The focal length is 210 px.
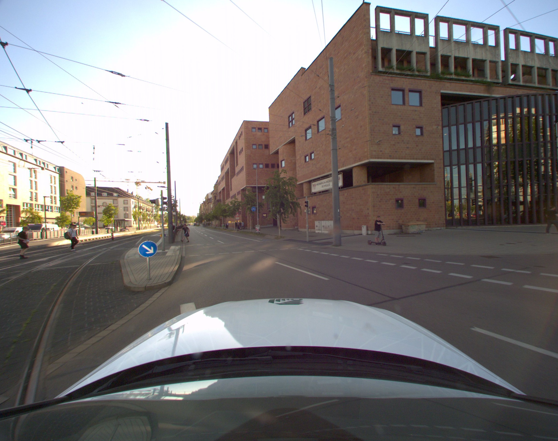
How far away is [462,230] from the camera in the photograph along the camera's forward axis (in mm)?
17952

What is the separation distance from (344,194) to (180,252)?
50.9 feet

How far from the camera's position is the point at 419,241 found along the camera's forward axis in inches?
525

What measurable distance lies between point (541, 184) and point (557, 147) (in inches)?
277

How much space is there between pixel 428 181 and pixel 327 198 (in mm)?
9709

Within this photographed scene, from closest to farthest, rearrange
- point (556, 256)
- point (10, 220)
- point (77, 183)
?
point (556, 256) → point (10, 220) → point (77, 183)

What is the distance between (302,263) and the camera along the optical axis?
26.5ft

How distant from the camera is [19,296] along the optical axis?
5.10 m

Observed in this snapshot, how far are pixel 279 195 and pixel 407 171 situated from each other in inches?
535

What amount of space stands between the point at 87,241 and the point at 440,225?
38.0 metres

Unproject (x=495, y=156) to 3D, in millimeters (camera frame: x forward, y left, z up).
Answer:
(19063, -19360, 5665)

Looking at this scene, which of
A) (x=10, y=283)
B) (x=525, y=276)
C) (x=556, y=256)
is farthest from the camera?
(x=556, y=256)

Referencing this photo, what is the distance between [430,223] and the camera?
1931 centimetres

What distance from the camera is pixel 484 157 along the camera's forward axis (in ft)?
62.7

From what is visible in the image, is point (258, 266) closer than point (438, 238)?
Yes

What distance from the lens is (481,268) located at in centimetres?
635

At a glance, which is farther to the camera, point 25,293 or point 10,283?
point 10,283

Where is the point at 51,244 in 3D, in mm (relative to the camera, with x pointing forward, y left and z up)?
(18922, 20937, -2300)

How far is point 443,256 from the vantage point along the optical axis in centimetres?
878

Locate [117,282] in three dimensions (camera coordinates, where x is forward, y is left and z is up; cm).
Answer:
(525, 415, -158)

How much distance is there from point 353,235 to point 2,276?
20514 millimetres

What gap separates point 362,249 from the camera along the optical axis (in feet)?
37.4

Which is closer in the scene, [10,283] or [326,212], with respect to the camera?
[10,283]
